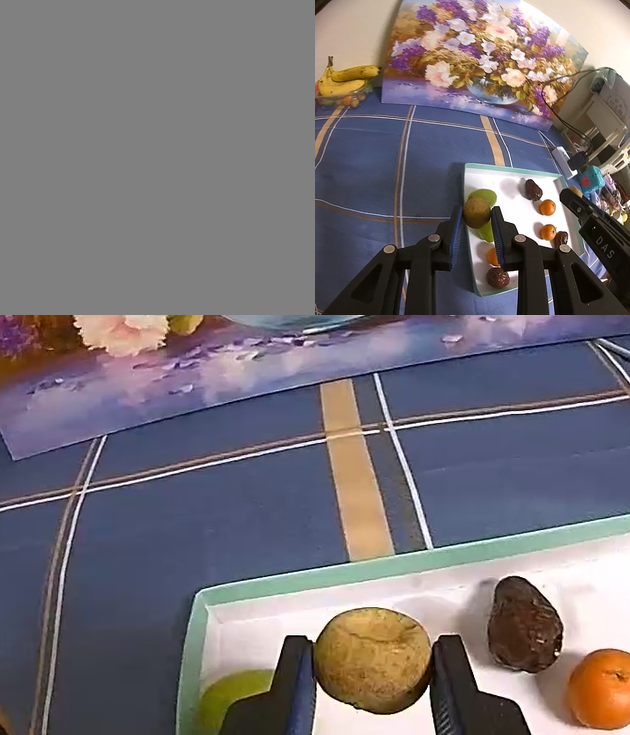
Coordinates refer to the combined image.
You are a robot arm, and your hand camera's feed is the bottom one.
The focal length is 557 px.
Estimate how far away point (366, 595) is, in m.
0.296
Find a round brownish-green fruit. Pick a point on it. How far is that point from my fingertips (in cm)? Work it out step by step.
Where the fingertips would meet: at (371, 662), depth ~ 12.9 cm
Round brownish-green fruit: at (375, 660), depth ~ 11.2 cm
Forward = object depth - fingertip depth = 11.2 - 12.9 = -1.7 cm
Right of the fingertips ~ 0.1 cm
Down from the fingertips ~ -0.5 cm
Distance = sqrt(forward**2 + right**2 + down**2) = sqrt((-1.7)**2 + 0.1**2 + (-0.5)**2) = 1.8 cm
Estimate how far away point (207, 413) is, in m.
0.441
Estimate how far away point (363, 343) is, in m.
0.429
